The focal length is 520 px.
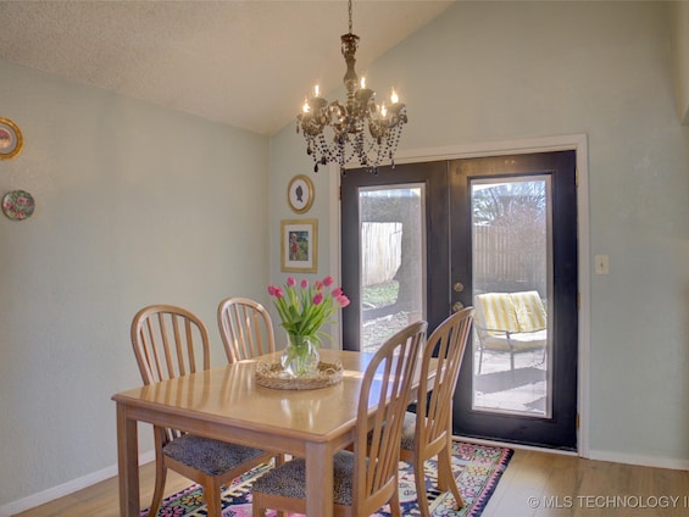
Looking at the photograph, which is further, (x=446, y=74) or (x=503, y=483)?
(x=446, y=74)

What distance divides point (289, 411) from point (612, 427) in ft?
7.24

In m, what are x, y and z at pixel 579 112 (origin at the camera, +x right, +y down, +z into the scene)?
(1.41, -0.87, 3.08)

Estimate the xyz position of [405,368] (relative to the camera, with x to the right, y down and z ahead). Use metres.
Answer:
(0.21, 0.38, 1.81)

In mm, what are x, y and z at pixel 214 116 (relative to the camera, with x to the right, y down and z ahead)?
(-891, -971, 3586)

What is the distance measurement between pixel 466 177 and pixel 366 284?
1030 mm

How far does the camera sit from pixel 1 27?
233 centimetres

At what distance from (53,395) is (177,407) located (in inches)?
50.8

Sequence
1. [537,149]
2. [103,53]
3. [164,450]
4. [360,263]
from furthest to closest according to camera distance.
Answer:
[360,263] → [537,149] → [103,53] → [164,450]

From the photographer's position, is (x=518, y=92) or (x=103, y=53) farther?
(x=518, y=92)

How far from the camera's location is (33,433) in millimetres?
2591

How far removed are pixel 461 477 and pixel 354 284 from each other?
4.93 ft

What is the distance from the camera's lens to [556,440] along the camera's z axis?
314 cm

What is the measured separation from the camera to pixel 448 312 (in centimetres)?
343

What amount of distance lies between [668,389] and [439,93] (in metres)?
2.26

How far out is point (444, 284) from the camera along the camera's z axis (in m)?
3.44

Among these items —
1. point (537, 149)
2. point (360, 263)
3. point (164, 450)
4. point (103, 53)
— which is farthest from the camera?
point (360, 263)

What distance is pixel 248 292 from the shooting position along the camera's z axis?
3.95m

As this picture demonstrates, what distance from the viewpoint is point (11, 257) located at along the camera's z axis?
250 cm

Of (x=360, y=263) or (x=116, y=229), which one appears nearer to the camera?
(x=116, y=229)

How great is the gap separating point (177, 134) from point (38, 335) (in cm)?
146

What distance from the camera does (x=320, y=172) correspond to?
3.92m

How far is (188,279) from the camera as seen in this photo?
11.3 feet
